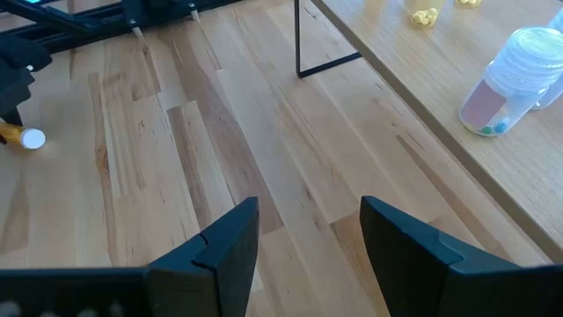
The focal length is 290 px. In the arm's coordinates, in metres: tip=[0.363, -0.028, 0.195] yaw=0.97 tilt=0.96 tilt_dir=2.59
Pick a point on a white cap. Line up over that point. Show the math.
White cap: pixel (33, 137)
Going straight down, the gripper lands at: (312, 296)
Gap right in the image ~ -0.360 m
Gap up in the image ~ 0.186 m
Image right, in the arm's axes = (cos(yaw), sin(yaw)) = (cos(0.97), sin(0.97)) = (0.565, 0.825)
Image up, in the arm's axes = (-sin(yaw), cos(yaw)) = (-0.825, 0.565)
Move = gap right * image right + gap up * image up = -0.360 * (0.565, 0.825) + 0.186 * (-0.825, 0.565) = (-0.357, -0.192) m
Goal = tip + move = (0.363, -0.028) + (-0.357, -0.192) = (0.006, -0.220) m
Distance to move = sqrt((-0.357)**2 + (-0.192)**2) = 0.405 m
Lined up to begin with (within 0.02 m)? 0.405 >= 0.02, so no
